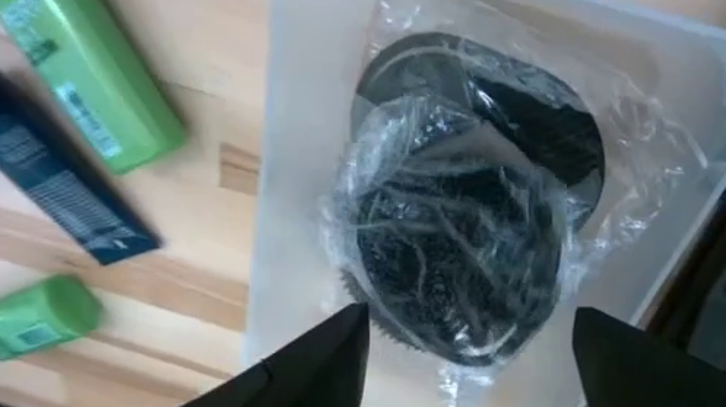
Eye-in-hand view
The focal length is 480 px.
[request] For the hand to aim right at the green bottle at column 51, row 10, up or down according to its camera?
[reply] Up.
[request] Distance between end-effector fingertips and the dark navy shave-butter tube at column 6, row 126 (centimetres)?
[reply] 23.0 centimetres.
[request] By how much should the gripper move forward to bring its tips level with the green bottle at column 51, row 10 (centimetres)?
[reply] 10.1 centimetres.
[request] I need to line up with the green bottle at column 51, row 10. How far sideways (centimetres)?
[reply] 15.2 centimetres to the left.
